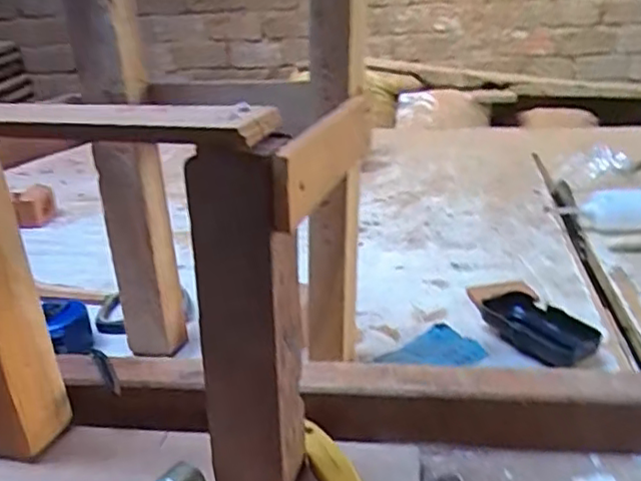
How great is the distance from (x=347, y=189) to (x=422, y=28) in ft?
5.559

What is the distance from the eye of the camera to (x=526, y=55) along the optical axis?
227.1cm

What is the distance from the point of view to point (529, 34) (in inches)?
86.86

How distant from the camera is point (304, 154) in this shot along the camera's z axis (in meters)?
0.331

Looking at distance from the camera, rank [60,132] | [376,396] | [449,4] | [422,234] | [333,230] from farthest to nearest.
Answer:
[449,4] → [422,234] → [333,230] → [376,396] → [60,132]

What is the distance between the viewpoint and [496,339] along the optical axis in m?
0.562

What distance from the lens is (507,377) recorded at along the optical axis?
426 mm

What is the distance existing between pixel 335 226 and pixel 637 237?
455 mm

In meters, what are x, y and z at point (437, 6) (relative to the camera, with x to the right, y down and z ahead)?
(0.362, -0.726, 1.954)

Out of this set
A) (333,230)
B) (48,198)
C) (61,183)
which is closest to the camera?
(333,230)

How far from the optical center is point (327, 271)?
1.660ft

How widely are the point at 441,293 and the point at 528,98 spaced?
5.544ft

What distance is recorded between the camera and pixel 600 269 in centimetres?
68.3

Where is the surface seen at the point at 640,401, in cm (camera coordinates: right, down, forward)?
(21.4, 10.7, 41.2)

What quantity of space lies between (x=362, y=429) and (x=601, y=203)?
1.647 feet

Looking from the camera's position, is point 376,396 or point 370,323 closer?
point 376,396

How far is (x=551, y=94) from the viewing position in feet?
7.032

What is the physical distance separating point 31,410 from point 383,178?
0.697 m

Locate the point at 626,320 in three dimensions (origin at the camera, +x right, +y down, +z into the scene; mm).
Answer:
(289, 75, 584)

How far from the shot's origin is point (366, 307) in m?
0.623

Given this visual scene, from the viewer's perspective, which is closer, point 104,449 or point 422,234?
point 104,449

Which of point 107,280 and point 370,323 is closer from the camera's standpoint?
point 370,323

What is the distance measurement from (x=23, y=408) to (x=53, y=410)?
28 millimetres
